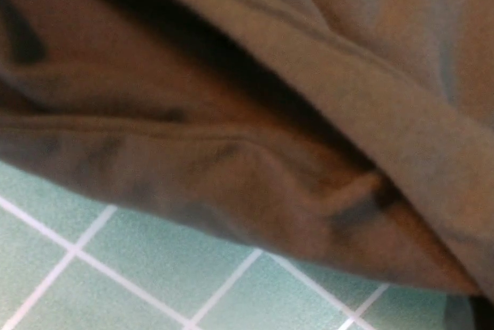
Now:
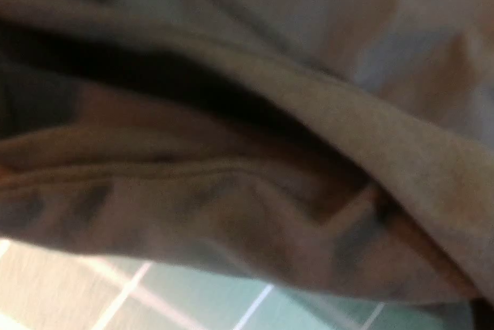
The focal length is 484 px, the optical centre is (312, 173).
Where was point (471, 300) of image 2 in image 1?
on the gripper
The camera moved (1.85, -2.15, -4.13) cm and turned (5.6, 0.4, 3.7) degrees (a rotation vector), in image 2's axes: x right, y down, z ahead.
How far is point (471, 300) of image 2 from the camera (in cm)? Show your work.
Same point in image 1: it moves with the camera, so can't triangulate
Depth: about 9.3 cm
